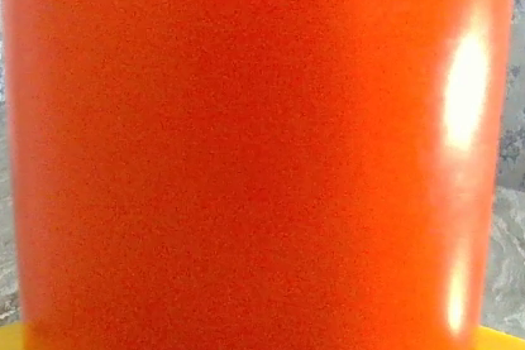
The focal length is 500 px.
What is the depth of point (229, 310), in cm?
4.6
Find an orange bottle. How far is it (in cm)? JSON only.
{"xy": [257, 32], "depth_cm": 4.2}
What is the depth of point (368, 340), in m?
0.05
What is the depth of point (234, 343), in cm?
4.7
